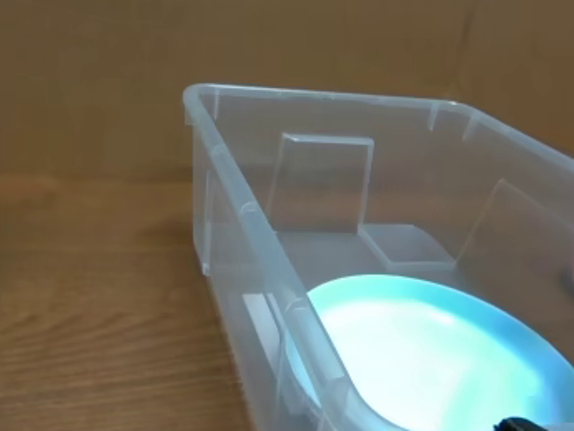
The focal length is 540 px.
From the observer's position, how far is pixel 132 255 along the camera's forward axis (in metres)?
0.457

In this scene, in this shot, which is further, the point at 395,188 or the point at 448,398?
the point at 395,188

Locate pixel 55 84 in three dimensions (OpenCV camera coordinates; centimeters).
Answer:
(-23.6, -13.4, 53.7)

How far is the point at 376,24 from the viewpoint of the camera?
1.951 feet

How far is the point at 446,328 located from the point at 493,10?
0.391 m

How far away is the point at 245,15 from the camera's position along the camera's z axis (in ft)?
1.818

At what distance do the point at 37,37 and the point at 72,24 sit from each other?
3.7 cm

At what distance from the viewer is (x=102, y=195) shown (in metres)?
0.550

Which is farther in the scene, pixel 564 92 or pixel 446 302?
pixel 564 92

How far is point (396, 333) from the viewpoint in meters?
0.383

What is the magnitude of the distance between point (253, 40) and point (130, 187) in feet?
0.661

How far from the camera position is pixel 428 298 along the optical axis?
41.4 cm

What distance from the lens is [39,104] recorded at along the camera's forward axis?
54.1 centimetres

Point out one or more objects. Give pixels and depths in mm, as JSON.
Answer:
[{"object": "plate", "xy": [446, 358], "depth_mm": 370}, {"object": "container", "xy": [363, 105], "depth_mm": 472}]

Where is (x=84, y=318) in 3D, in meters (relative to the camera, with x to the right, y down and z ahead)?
(-0.146, 0.074, 0.371)

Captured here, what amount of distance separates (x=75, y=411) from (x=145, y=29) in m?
0.383

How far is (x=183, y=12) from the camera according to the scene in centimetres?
53.8

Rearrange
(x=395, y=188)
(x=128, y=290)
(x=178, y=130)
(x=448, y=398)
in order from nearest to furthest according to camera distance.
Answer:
(x=448, y=398) → (x=128, y=290) → (x=395, y=188) → (x=178, y=130)
